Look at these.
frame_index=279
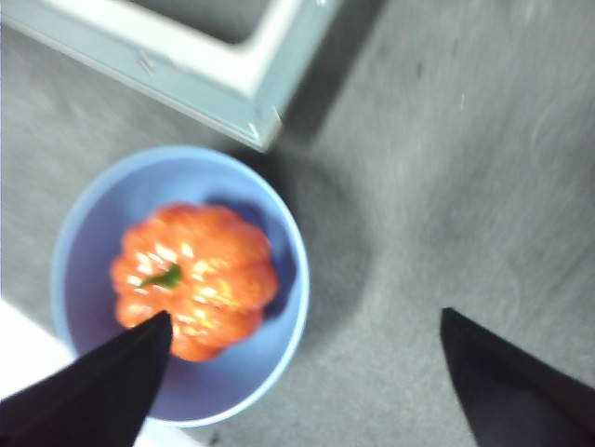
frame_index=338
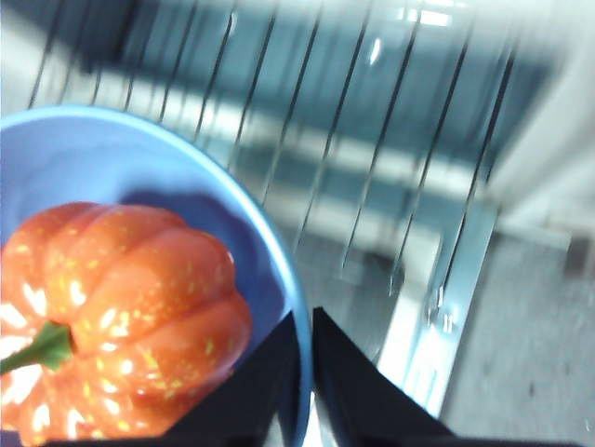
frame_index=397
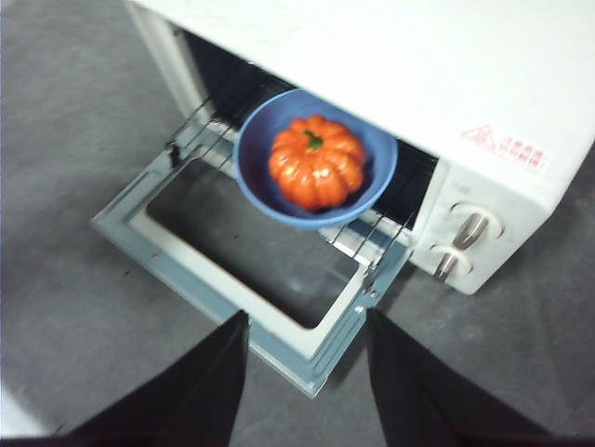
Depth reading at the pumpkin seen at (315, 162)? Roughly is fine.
~34 cm.

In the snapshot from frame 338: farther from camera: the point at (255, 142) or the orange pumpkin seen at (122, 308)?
The point at (255, 142).

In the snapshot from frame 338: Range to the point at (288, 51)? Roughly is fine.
~28 cm.

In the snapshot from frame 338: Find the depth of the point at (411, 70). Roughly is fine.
~26 cm.

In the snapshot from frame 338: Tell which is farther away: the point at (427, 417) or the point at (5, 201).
The point at (5, 201).

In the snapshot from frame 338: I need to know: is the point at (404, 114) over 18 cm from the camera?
Yes.

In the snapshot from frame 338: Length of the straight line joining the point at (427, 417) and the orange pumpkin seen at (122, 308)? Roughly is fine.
~8 cm.

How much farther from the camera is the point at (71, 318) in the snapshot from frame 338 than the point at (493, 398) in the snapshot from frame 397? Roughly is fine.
4 cm.

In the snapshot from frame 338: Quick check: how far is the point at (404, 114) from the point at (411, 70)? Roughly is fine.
~3 cm.

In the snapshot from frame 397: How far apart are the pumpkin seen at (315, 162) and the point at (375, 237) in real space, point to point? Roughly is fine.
~11 cm.

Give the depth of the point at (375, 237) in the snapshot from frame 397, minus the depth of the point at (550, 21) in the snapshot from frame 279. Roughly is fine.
18 cm.

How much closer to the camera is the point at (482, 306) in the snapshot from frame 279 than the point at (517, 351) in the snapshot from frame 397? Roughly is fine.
17 cm.

